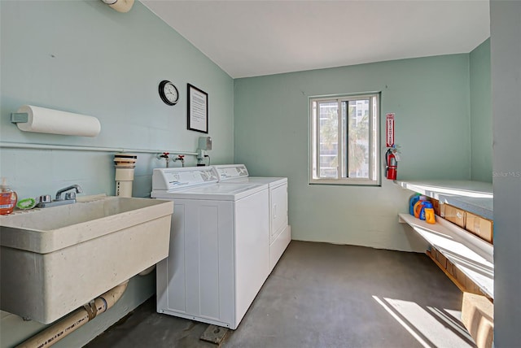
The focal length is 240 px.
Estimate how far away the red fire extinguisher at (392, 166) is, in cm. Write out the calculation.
Endpoints: (391, 148), (391, 180)
True size ~ 39.3 cm
Size in pixels = 180 - 148 = 32 px
Distance = focal length * true size / size in pixels = 240 * 39.3 / 32 = 294.8 cm
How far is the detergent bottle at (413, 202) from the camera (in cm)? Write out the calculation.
Endpoints: (417, 193), (409, 214)
True size ~ 27.3 cm
Size in pixels = sqrt((417 - 409)**2 + (214 - 193)**2) = 22 px
Distance = focal length * true size / size in pixels = 240 * 27.3 / 22 = 297.8 cm
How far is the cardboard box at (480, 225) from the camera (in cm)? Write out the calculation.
Endpoints: (465, 212), (492, 243)
True size ~ 32.9 cm
Size in pixels = sqrt((492 - 465)**2 + (243 - 212)**2) = 41 px
Distance = focal length * true size / size in pixels = 240 * 32.9 / 41 = 192.6 cm
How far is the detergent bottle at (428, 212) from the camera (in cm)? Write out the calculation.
Endpoints: (426, 200), (428, 223)
True size ~ 24.9 cm
Size in pixels = sqrt((428 - 426)**2 + (223 - 200)**2) = 23 px
Distance = focal length * true size / size in pixels = 240 * 24.9 / 23 = 259.8 cm
